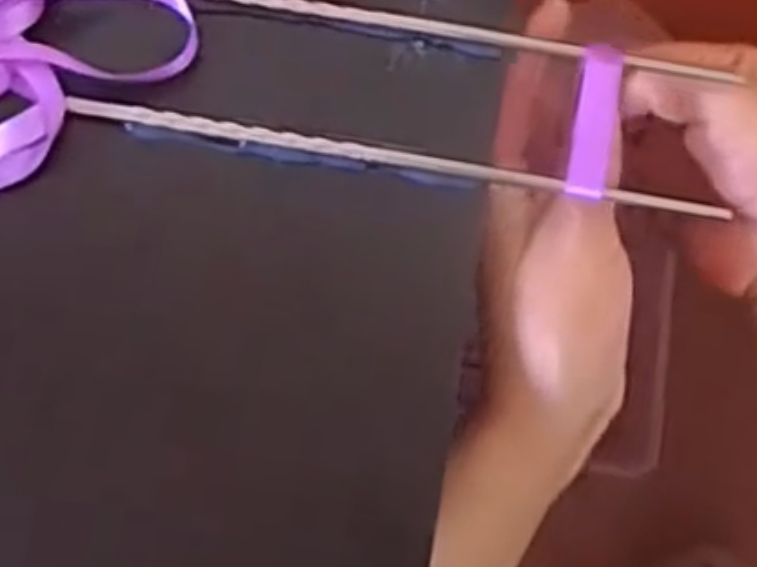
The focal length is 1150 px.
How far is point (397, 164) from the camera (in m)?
0.380
